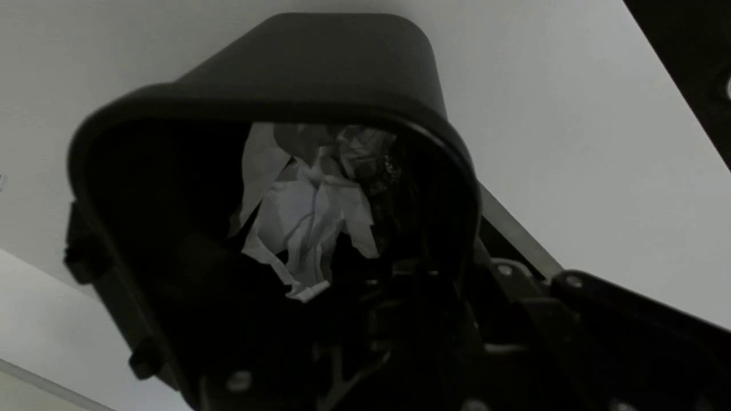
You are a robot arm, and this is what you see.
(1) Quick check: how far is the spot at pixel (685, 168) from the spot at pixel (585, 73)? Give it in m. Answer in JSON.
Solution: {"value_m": 0.100}
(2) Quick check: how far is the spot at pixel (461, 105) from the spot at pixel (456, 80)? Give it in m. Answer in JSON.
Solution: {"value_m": 0.017}
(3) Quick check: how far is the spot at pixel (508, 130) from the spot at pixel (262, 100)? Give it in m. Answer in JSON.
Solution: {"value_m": 0.212}
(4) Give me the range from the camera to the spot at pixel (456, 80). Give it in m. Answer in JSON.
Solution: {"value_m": 0.268}
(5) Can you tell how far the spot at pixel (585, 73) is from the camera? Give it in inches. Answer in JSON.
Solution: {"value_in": 9.9}
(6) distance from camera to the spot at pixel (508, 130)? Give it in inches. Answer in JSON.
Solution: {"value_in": 11.2}
